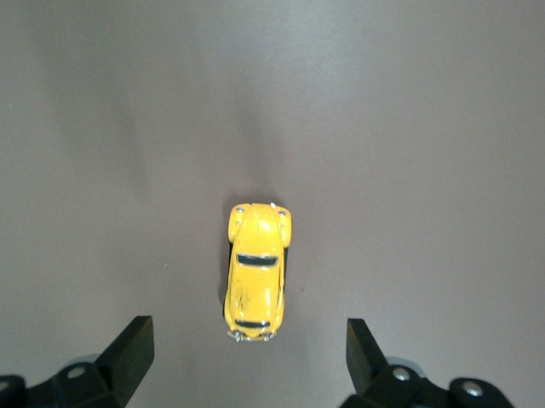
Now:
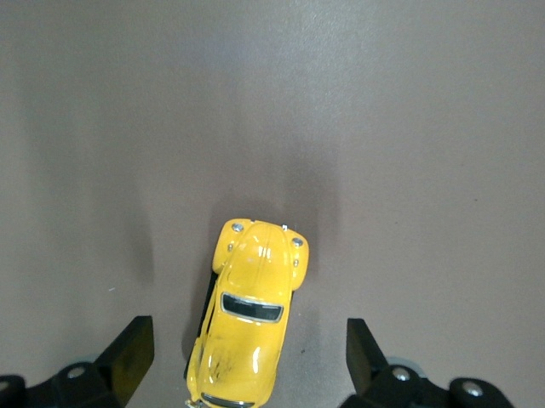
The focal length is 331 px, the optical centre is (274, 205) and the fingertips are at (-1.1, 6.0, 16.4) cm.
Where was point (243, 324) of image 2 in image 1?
[253, 270]
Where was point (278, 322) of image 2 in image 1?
[275, 267]
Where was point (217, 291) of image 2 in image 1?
[233, 253]
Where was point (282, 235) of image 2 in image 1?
[271, 210]
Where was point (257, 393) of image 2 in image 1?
[271, 314]
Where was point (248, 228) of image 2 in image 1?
[247, 209]
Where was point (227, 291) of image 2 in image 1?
[239, 252]
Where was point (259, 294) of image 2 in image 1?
[260, 251]
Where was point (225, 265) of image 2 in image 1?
[236, 236]
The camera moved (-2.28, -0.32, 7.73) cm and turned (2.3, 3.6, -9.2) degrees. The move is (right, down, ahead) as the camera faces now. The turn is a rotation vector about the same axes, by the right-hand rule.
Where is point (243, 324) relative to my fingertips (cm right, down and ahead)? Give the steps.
Match in image 1: (253, 270)
Lens distortion: small
Corrected for the turn = (253, 270) rotated by (-2.3, -3.6, 9.2) degrees = (220, 278)
Disparity in y = 278 - 324 = -46 px
Pixels from centre = 278 - 205 = 73 px
Depth = (focal length · move down - pixels from centre · move ahead) / disparity = (331 · (-0.32) - 73 · 7.73) / (-46) = (-105.92 - 564.29) / (-46) = -670.21 / (-46) = 14.6 cm
Right of the camera = (x - centre x) · depth / focal length = (243 - 274) · 14.6 / 331 = -1.4 cm
Down from the camera = (y - centre y) · depth / focal length = (324 - 205) · 14.6 / 331 = 5.2 cm
Offset = (right, down, depth) - fingertips = (-1.4, 5.2, 14.6) - (-1.1, 6.0, 16.4) = (-0.3, -0.8, -1.8) cm
Would closing now pinch that exact spot? yes
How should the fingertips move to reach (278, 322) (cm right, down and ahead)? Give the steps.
Match in image 1: (275, 267)
Lens distortion: small
Corrected for the turn = (275, 267) rotated by (-2.3, -3.6, 9.2) degrees = (243, 279)
Disparity in y = 279 - 322 = -43 px
Pixels from centre = 279 - 205 = 74 px
Depth = (focal length · move down - pixels from centre · move ahead) / disparity = (331 · (-0.32) - 74 · 7.73) / (-43) = (-105.92 - 572.02) / (-43) = -677.94 / (-43) = 15.8 cm
Right of the camera = (x - centre x) · depth / focal length = (278 - 274) · 15.8 / 331 = 0.2 cm
Down from the camera = (y - centre y) · depth / focal length = (322 - 205) · 15.8 / 331 = 5.6 cm
Offset = (right, down, depth) - fingertips = (0.2, 5.6, 15.8) - (-1.1, 6.0, 16.4) = (1.3, -0.4, -0.6) cm
Would closing now pinch that exact spot? yes
